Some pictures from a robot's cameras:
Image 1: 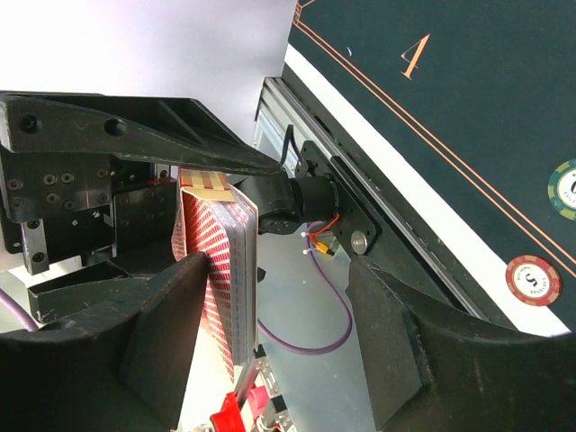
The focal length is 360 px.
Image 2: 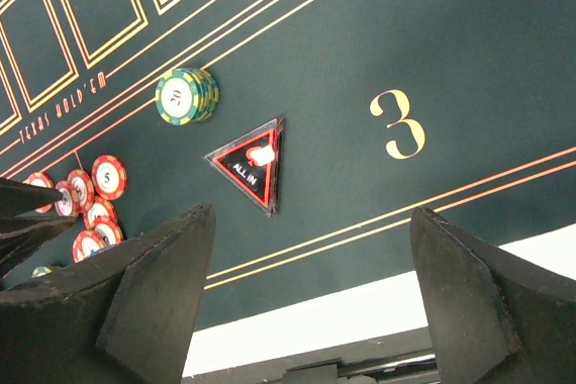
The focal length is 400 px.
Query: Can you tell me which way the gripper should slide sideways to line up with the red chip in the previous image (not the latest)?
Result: right
